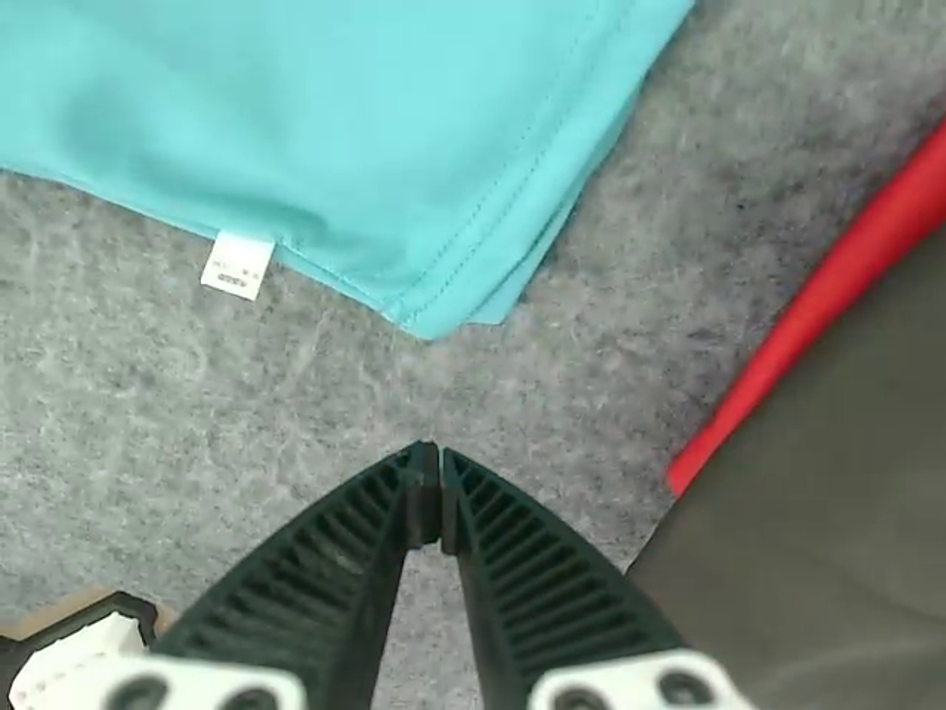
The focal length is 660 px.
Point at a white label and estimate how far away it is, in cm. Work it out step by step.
Location: (235, 264)
Endpoints: (210, 254), (265, 272)
Apparent size = sqrt((265 - 210)**2 + (272 - 254)**2) = 58 px
True size ~ 1.6 cm
Distance = focal length * true size / apparent size = 660 * 1.6 / 58 = 18.2 cm
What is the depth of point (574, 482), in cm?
22.8
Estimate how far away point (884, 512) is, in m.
0.147
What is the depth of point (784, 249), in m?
0.191
